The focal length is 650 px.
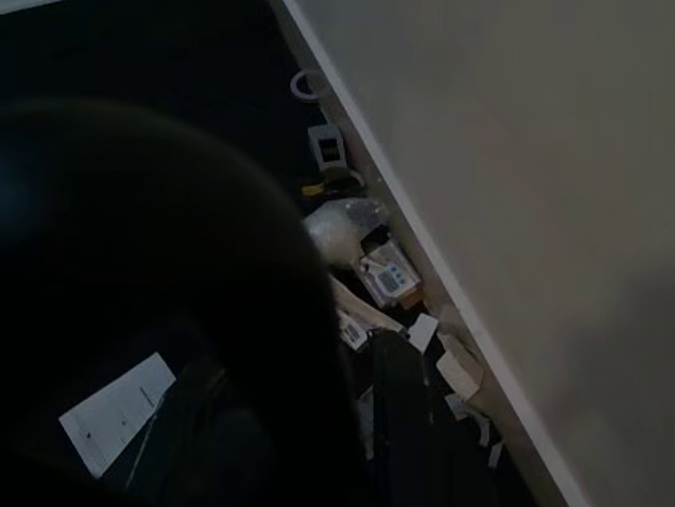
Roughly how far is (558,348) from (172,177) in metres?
0.50

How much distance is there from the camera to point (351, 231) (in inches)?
30.04

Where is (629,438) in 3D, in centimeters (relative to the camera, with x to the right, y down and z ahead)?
(21.2, 13.4, 45.8)

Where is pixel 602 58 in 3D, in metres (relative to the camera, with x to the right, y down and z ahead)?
(0.136, -0.100, 0.327)

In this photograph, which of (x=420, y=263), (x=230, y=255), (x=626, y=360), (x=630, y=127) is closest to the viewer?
(x=230, y=255)

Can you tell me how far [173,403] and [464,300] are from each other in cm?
60.9

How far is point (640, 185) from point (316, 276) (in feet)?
1.04

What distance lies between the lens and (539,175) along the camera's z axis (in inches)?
17.06

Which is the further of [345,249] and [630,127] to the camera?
[345,249]

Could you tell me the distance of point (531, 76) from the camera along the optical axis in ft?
1.30

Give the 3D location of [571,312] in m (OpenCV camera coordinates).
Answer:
(0.171, 0.042, 0.465)

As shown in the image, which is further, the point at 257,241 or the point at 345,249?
the point at 345,249

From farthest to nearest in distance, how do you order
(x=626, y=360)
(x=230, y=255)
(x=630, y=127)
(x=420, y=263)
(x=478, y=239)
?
(x=420, y=263) → (x=478, y=239) → (x=626, y=360) → (x=630, y=127) → (x=230, y=255)

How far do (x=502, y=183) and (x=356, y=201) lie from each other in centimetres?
31.1

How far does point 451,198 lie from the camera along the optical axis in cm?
61.0

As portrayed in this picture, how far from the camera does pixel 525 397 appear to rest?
0.62m

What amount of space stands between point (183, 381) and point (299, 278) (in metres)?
0.04

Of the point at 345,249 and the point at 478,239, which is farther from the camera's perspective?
the point at 345,249

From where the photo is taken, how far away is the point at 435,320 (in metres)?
0.74

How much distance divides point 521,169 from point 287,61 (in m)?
0.60

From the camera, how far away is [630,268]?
372mm

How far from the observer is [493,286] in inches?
23.45

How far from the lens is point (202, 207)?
60 mm
